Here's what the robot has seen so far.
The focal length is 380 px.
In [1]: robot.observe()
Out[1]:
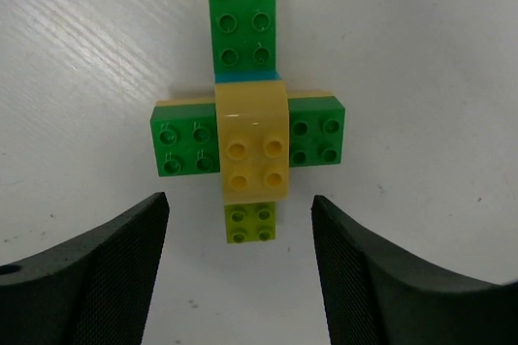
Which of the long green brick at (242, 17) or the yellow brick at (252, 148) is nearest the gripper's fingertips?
Closest is the yellow brick.
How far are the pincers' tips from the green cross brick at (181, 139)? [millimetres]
About 55 mm straight-line.
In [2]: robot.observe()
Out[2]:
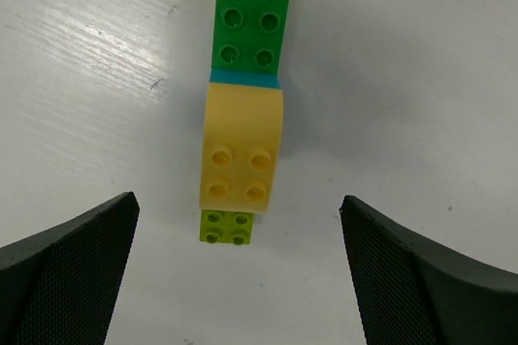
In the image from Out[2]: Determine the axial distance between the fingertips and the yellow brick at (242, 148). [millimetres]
The yellow brick at (242, 148): 19 mm.
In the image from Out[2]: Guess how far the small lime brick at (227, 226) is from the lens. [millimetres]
About 223 mm from the camera.
